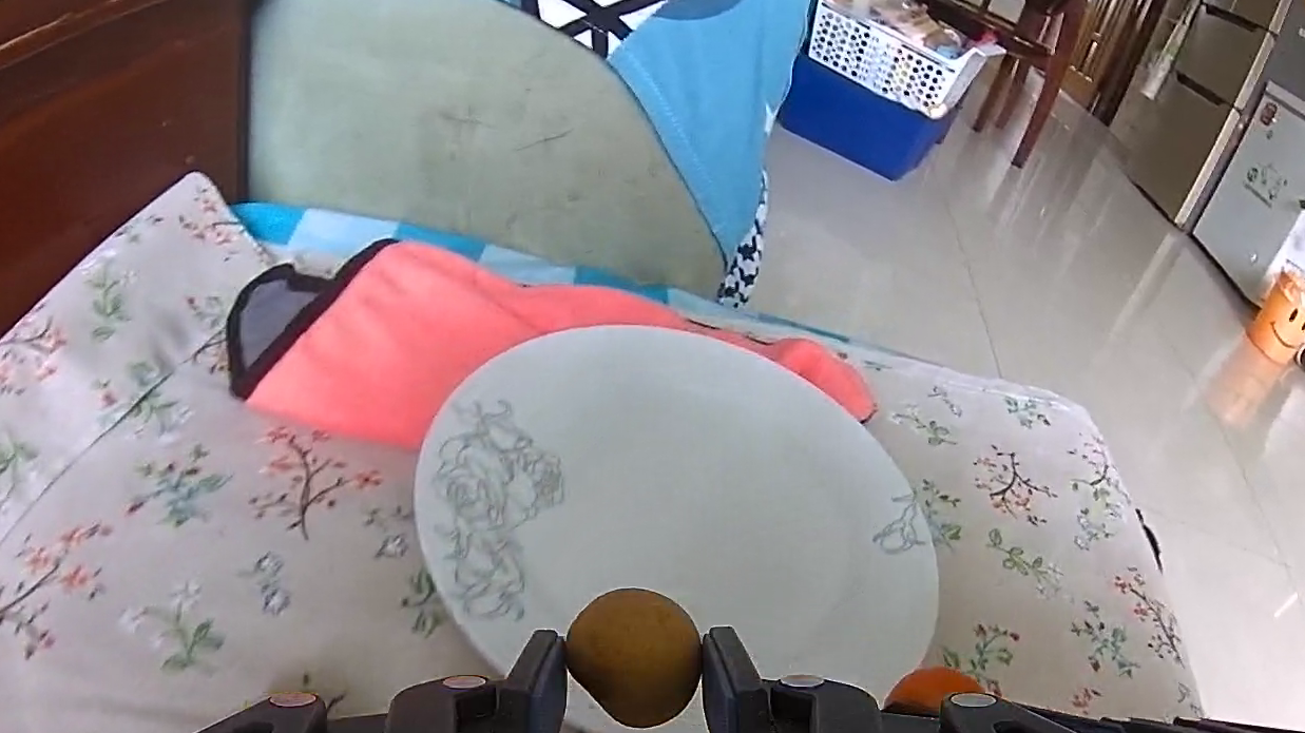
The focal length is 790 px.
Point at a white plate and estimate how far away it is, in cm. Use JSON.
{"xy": [583, 465], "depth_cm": 30.9}
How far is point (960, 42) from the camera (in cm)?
149.6
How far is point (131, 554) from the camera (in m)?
0.236
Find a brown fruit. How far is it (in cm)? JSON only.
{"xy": [630, 651], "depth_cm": 14.1}
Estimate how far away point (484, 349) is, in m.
0.330
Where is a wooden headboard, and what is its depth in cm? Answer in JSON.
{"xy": [68, 89], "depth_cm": 24.4}
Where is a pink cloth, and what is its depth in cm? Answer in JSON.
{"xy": [419, 317], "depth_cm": 32.5}
